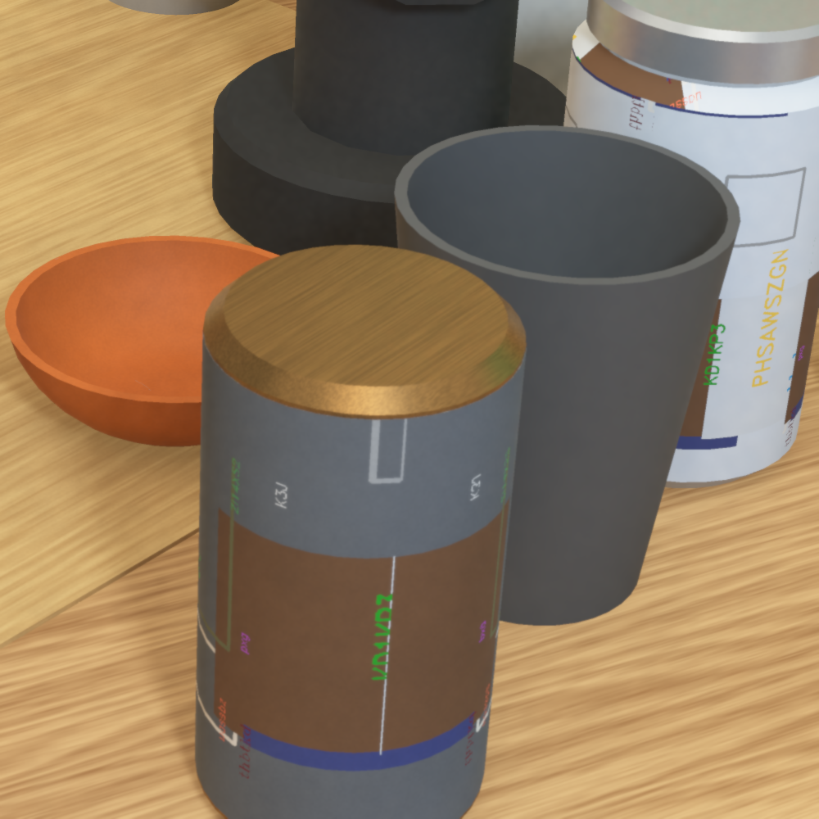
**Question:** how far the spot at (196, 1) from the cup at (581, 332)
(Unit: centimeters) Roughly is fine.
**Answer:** 41 centimetres

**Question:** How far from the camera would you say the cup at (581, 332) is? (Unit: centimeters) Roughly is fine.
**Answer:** 56 centimetres

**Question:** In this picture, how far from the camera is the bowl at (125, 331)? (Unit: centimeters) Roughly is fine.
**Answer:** 71 centimetres

